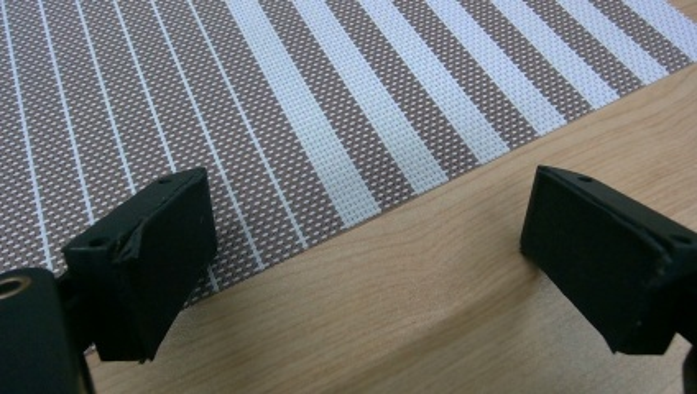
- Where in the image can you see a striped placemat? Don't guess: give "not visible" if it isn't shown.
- (x=313, y=105)
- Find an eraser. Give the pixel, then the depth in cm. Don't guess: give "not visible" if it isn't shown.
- not visible
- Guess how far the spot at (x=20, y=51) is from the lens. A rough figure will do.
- It's 13cm away.
